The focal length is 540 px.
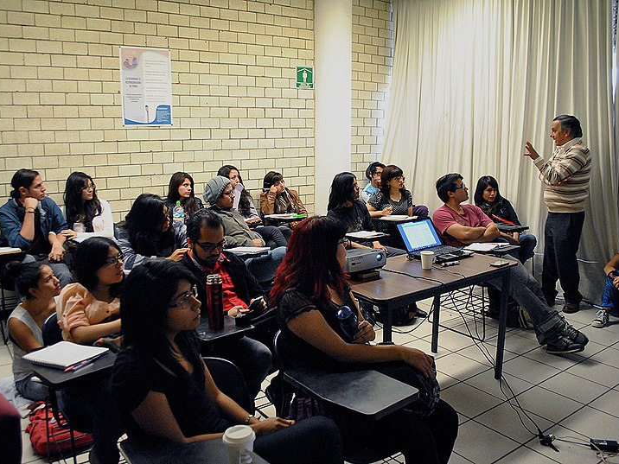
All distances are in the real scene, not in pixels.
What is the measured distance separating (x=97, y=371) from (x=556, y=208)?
4.54 m

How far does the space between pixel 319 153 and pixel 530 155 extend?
253 centimetres

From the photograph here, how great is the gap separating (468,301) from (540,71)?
2.56 metres

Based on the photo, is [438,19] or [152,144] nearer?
[152,144]

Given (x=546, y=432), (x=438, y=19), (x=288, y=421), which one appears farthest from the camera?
(x=438, y=19)

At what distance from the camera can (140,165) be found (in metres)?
5.57

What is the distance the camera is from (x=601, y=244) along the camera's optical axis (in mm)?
5339

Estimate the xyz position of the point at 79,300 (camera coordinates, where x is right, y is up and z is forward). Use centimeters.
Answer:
(-114, -34, 262)

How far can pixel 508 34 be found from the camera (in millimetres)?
5919

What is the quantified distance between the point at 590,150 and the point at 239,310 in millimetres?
4167

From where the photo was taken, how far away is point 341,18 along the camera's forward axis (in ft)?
21.3

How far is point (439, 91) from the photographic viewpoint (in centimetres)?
674

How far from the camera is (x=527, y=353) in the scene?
4.18 meters

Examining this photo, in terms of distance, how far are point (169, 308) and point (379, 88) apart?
6.16 m

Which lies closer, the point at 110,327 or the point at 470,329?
the point at 110,327

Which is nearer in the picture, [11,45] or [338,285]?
[338,285]

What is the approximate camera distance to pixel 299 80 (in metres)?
6.66

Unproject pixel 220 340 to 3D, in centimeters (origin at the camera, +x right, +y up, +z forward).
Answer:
(-44, -54, 263)

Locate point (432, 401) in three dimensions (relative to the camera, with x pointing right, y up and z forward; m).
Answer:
(0.50, -0.69, 2.21)

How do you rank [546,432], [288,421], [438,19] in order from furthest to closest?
[438,19] > [546,432] > [288,421]

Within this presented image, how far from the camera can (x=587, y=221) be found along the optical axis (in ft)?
17.7

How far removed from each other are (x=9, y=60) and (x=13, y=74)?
0.42 ft

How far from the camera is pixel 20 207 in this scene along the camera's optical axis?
184 inches
